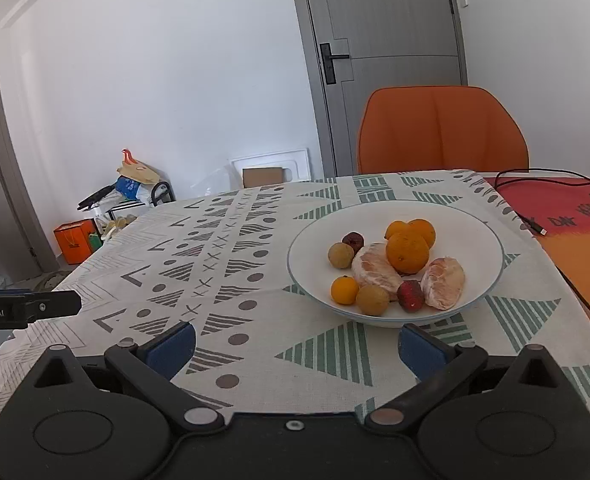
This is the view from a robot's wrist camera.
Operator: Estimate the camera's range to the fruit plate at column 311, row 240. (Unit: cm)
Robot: I'd say 33.5 cm.
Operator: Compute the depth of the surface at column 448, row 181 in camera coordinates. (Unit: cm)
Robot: 50.2 cm or so.
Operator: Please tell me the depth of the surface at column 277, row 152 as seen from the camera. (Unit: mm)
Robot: Estimated at 1797 mm.
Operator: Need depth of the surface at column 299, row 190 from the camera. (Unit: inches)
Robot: Maybe 22.4 in.
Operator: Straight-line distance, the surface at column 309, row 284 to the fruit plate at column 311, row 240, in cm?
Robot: Around 7.2 cm.
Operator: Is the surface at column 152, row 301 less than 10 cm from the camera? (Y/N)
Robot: N
